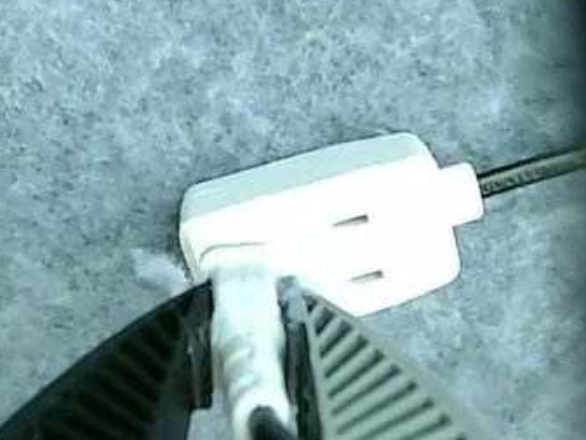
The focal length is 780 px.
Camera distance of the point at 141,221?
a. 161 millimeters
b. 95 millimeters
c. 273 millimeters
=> a
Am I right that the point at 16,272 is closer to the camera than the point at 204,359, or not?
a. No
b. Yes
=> a
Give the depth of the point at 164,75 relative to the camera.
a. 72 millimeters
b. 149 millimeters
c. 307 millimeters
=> b
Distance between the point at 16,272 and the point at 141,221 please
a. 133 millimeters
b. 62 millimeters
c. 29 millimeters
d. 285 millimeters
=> c
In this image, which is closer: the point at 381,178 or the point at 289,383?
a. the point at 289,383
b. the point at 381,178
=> a
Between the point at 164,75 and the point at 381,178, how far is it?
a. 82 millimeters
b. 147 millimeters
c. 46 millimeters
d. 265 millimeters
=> c
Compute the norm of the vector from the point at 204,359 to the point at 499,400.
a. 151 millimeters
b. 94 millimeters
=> b
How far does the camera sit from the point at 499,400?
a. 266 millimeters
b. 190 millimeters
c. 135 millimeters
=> b
